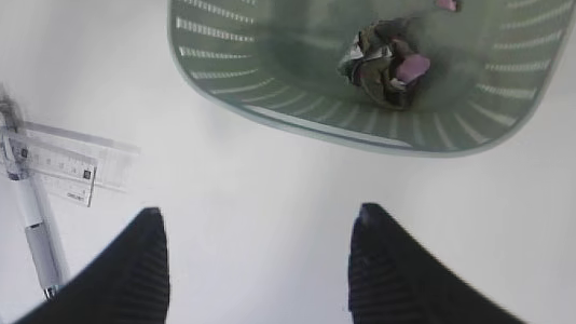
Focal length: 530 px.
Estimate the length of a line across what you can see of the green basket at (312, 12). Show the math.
True size ≈ 15.1 cm
Edge pixels: (170, 12), (575, 12)
Size in the image = 575 - 170 = 405 px
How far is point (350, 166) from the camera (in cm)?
29.2
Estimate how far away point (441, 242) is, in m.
0.279
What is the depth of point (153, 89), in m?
0.325
